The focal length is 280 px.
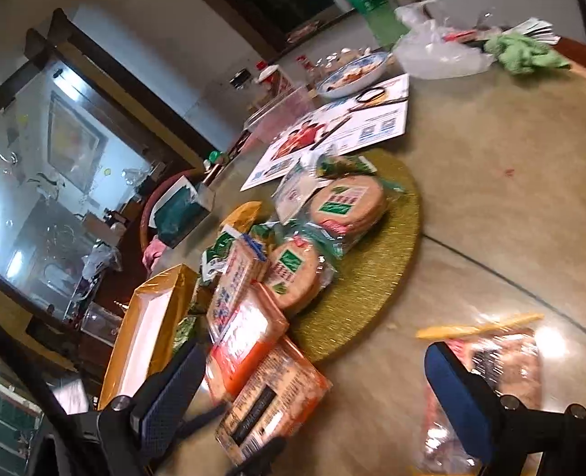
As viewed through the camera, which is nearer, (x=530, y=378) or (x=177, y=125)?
(x=530, y=378)

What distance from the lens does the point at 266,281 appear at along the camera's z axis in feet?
0.87

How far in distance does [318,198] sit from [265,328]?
14.0cm

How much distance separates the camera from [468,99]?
0.29m

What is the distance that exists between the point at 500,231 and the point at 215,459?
0.36m

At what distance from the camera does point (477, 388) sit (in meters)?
0.07

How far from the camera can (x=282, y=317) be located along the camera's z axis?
8.50 inches

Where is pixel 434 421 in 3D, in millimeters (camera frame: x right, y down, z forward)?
(71, 92, 106)

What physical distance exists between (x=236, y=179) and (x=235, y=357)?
514mm

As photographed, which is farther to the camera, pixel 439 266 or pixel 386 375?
pixel 439 266

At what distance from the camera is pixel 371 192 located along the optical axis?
24.7 centimetres

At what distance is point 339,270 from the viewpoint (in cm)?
25.2

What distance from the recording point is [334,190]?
0.915 ft

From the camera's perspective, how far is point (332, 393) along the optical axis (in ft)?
0.66

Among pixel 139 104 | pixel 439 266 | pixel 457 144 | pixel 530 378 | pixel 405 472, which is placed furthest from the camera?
pixel 139 104

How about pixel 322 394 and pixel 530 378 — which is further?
pixel 322 394

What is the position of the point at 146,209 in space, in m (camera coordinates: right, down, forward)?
(-0.795, -0.169, 1.368)

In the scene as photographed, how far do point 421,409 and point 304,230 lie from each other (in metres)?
0.19

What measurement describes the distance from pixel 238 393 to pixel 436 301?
0.18 meters

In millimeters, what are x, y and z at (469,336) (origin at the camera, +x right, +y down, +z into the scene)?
(95, 52, 122)

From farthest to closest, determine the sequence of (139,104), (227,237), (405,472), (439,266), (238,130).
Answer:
(238,130)
(139,104)
(227,237)
(439,266)
(405,472)

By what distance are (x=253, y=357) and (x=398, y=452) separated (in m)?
0.13

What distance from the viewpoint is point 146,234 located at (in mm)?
1333
